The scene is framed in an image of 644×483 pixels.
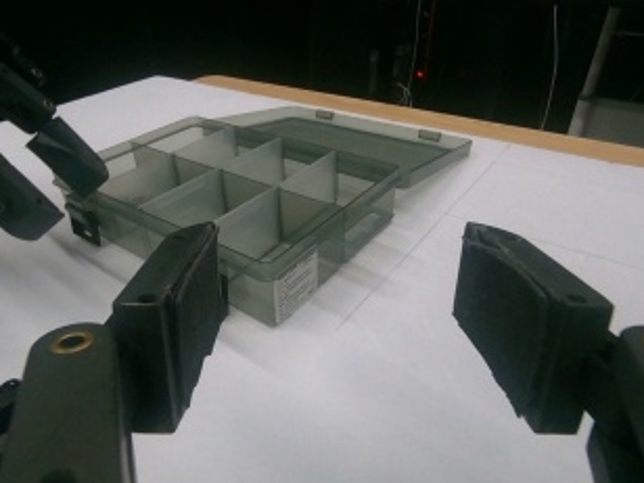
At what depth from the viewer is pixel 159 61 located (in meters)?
1.10

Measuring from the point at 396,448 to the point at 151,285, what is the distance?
0.14m

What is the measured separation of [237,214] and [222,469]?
0.13 m

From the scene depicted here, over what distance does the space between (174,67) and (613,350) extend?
123.4 cm

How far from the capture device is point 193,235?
0.09 m

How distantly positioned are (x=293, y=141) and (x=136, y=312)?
27.4 centimetres

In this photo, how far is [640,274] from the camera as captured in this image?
0.26 metres

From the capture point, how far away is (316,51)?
1.49 m

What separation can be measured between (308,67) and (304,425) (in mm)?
1538

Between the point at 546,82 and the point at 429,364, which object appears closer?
the point at 429,364

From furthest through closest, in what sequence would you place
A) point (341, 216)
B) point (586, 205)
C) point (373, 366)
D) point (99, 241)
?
point (586, 205)
point (99, 241)
point (341, 216)
point (373, 366)

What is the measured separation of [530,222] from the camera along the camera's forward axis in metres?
0.31

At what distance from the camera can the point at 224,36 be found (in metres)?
1.24

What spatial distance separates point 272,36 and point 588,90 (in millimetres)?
1008

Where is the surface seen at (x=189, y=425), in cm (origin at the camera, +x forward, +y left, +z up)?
(18.2, 5.4, -7.5)

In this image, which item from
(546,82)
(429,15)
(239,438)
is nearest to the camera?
(239,438)

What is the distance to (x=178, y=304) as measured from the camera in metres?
0.07

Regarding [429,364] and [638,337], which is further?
[429,364]

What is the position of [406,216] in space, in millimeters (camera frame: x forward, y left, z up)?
(319, -58, 17)

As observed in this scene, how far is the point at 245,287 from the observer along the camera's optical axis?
224 mm

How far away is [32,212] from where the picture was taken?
19.9cm

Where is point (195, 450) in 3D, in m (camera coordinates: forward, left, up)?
(0.173, 0.049, -0.081)

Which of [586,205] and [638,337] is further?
[586,205]
